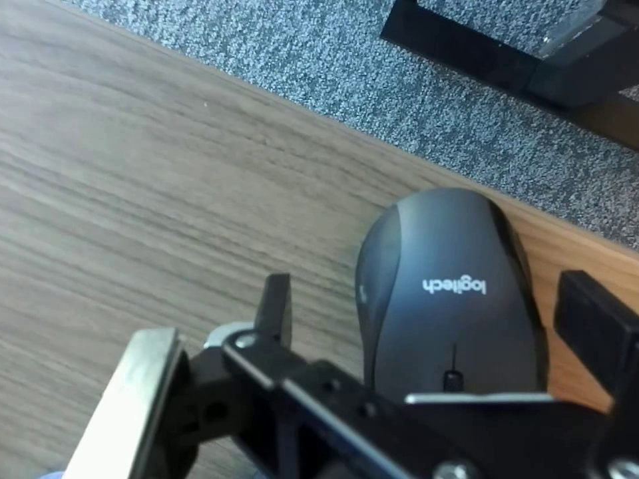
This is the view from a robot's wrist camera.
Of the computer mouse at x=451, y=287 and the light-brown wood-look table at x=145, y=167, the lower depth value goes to the computer mouse.
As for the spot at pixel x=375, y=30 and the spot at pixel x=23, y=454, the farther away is the spot at pixel x=375, y=30.
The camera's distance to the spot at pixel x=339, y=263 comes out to 8 inches.
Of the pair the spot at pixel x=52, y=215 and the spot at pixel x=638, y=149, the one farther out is the spot at pixel x=638, y=149.
